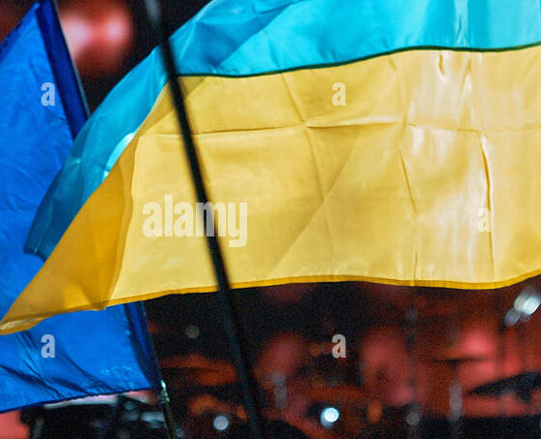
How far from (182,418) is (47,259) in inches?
351

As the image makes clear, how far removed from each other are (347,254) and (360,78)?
446 millimetres

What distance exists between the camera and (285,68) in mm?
5610

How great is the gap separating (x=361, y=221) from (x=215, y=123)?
432mm

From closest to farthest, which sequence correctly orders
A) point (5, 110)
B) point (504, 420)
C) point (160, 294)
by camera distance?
point (160, 294)
point (5, 110)
point (504, 420)

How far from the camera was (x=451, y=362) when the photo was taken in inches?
588

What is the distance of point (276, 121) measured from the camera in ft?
18.3

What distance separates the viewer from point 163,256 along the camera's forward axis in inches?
210

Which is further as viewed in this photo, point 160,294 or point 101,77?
point 101,77

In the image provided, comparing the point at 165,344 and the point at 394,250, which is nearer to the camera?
the point at 394,250

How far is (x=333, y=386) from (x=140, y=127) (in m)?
9.88

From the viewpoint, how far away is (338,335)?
15.9m

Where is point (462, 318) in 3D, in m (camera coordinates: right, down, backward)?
(1.36, 0.70, -16.48)

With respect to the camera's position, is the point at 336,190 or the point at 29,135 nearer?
the point at 336,190

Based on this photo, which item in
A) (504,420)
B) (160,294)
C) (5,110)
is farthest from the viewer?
(504,420)

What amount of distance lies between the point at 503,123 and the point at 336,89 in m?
0.42

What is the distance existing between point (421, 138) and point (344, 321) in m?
10.8

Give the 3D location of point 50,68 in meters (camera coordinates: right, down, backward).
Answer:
(-0.64, -0.44, -6.72)

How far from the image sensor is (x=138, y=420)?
35.3 ft

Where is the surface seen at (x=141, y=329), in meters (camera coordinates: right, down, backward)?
(-0.35, 0.30, -6.24)

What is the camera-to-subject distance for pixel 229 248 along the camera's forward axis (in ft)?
18.0

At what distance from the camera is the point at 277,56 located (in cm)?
561

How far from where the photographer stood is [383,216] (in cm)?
548
